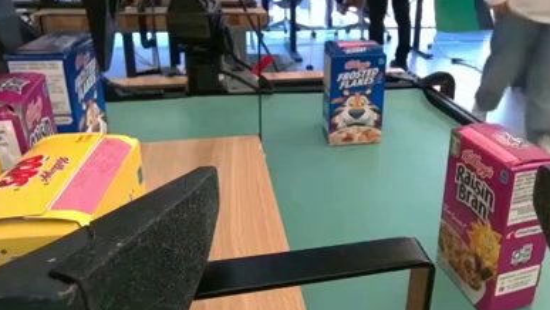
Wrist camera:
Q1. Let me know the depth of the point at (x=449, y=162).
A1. About 33.9 cm from the camera.

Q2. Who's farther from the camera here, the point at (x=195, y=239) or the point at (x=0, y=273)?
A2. Farther: the point at (x=195, y=239)

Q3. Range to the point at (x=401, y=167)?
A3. Depth: 54.8 cm.

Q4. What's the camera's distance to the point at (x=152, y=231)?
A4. Its depth is about 8.2 cm.

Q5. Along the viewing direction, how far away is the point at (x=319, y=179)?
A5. 52.6 cm from the camera.

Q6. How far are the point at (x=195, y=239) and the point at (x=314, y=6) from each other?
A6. About 456.2 cm apart.

